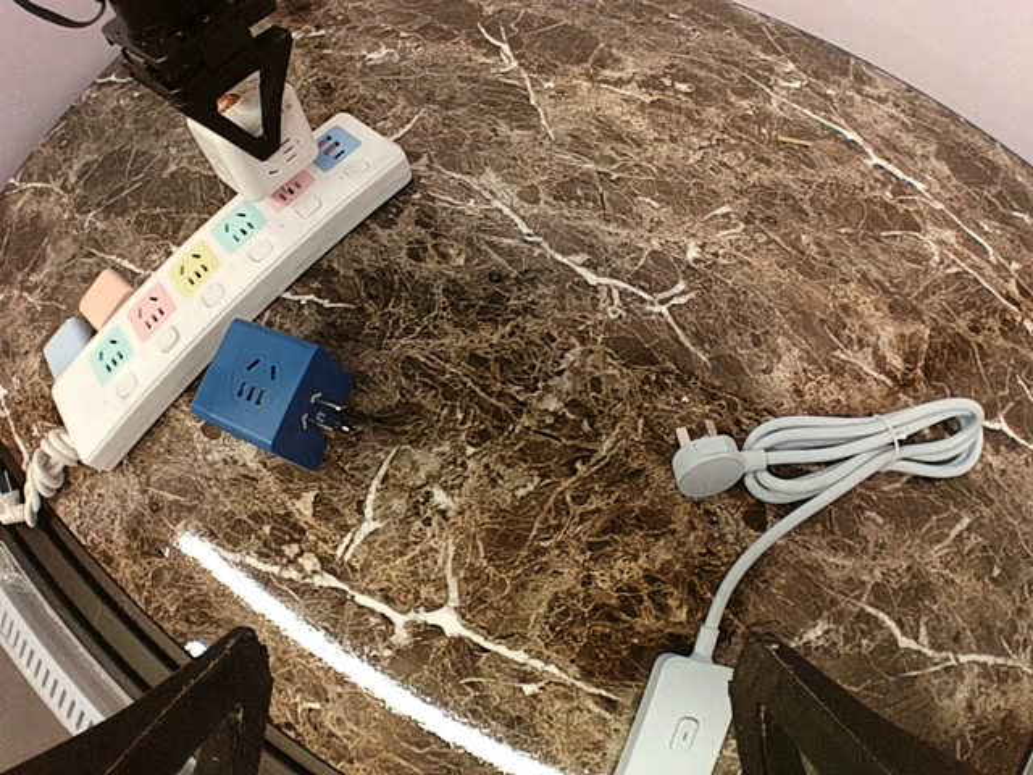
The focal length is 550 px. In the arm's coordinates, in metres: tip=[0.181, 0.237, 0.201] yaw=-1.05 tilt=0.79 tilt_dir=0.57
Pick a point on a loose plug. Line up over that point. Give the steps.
Loose plug: pixel (707, 465)
Where the gripper would land: (525, 611)
Error right in the picture ~ 0.094 m
Error up in the picture ~ 0.069 m
Picture right, in the arm's axes = (cos(yaw), sin(yaw)) = (cos(-1.05), sin(-1.05)) = (0.498, -0.867)
Picture up, in the arm's axes = (-sin(yaw), cos(yaw)) = (0.867, 0.498)
Move = error right * picture right + error up * picture up = 0.094 * (0.498, -0.867) + 0.069 * (0.867, 0.498) = (0.107, -0.047) m
Target = tip + move = (0.181, 0.237) + (0.107, -0.047) = (0.288, 0.190) m
Length of the move = sqrt(0.107**2 + (-0.047)**2) = 0.117 m
Already lined up (within 0.02 m)? 0.117 >= 0.02, so no
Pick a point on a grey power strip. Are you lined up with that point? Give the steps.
Grey power strip: pixel (677, 730)
Where the gripper would land: (525, 611)
Error right in the picture ~ 0.074 m
Error up in the picture ~ -0.063 m
Picture right, in the arm's axes = (cos(yaw), sin(yaw)) = (cos(-1.05), sin(-1.05)) = (0.498, -0.867)
Picture up, in the arm's axes = (-sin(yaw), cos(yaw)) = (0.867, 0.498)
Move = error right * picture right + error up * picture up = 0.074 * (0.498, -0.867) + (-0.063) * (0.867, 0.498) = (-0.018, -0.096) m
Target = tip + move = (0.181, 0.237) + (-0.018, -0.096) = (0.163, 0.141) m
Length of the move = sqrt((-0.018)**2 + (-0.096)**2) = 0.098 m
Lined up (within 0.02 m)? 0.098 >= 0.02, so no
